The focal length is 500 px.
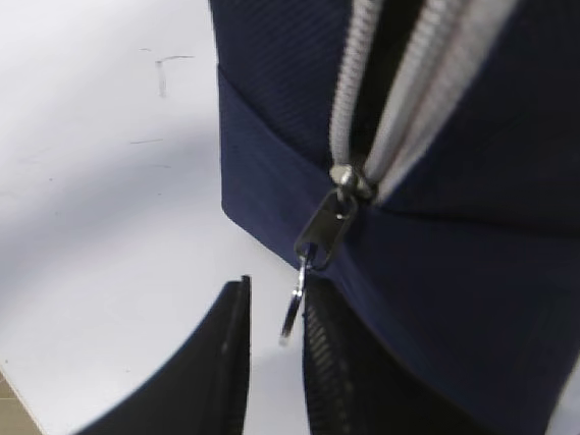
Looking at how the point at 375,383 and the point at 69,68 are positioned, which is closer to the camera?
the point at 375,383

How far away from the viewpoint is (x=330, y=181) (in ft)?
0.353

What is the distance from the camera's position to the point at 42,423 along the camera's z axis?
17.9 cm

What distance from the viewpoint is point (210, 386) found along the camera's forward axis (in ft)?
0.247

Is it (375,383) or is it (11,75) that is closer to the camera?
(375,383)

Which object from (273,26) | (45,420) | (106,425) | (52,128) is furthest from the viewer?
(52,128)

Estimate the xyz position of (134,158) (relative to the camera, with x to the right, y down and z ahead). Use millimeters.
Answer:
(-76, -29, 242)

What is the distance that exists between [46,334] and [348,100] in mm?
170

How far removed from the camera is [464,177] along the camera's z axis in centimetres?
8.4

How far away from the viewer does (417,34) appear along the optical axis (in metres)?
0.067

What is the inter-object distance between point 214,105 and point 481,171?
19.8 cm

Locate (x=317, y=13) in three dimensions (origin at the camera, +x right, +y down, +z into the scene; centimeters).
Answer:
(0.5, -3.4, 8.2)

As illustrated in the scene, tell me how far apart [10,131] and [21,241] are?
0.216 feet

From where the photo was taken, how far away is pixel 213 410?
0.069 m

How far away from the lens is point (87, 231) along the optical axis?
0.223 metres

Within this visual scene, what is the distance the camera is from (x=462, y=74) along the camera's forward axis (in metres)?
0.066

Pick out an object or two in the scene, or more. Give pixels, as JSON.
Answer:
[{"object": "slider", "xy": [326, 226]}]

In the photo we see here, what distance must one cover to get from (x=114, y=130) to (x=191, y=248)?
82 millimetres
